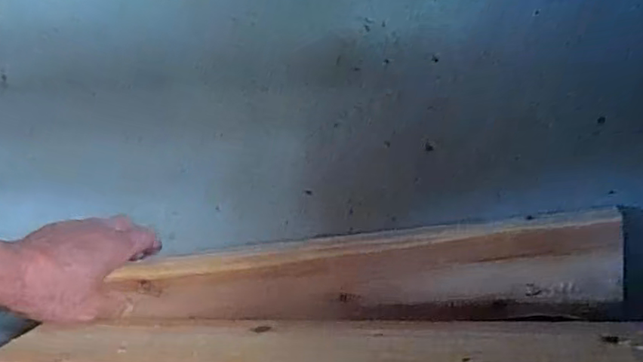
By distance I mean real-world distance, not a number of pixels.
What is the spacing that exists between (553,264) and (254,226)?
0.239 meters

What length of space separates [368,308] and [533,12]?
257mm

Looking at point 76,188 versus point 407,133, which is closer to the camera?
point 407,133

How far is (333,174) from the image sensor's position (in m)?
0.457

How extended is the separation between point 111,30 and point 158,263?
194 mm

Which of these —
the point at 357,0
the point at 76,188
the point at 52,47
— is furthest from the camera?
the point at 76,188

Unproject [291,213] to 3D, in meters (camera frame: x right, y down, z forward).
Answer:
(-0.025, 0.027, 0.479)

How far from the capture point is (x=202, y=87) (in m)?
0.448

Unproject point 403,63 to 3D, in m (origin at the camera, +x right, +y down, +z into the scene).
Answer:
(0.058, -0.083, 0.409)

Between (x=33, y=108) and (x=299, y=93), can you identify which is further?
(x=33, y=108)

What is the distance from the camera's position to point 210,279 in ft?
1.603

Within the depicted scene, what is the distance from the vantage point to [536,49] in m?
0.387

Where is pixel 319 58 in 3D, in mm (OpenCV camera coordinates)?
(-1, -89, 419)

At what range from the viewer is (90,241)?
408 mm

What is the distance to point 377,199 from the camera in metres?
0.457

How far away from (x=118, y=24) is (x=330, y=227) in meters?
0.229

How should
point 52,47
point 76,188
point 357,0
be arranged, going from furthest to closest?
point 76,188
point 52,47
point 357,0

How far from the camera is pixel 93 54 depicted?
17.80 inches

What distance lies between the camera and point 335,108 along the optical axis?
430 mm

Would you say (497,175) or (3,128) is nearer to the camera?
(497,175)

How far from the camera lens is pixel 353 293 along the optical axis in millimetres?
473

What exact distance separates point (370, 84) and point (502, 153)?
4.27 inches

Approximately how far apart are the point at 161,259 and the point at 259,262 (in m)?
0.087
